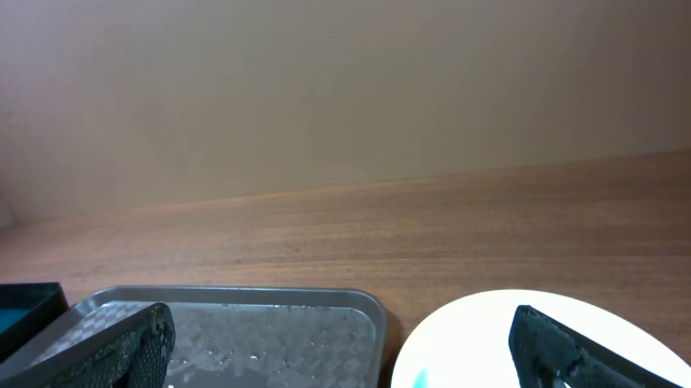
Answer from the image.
Measure the sideways offset of the smooth round white plate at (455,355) from the jaws. I need it in m. Positive means right.
+0.089
How far do you have to raise or lower the gripper, in its own frame, to point straight at the smooth round white plate? I need it in m. Positive means down.
+0.162
Still short of the smooth round white plate after the jaws advance 0.2 m straight ahead? (yes/no)
No
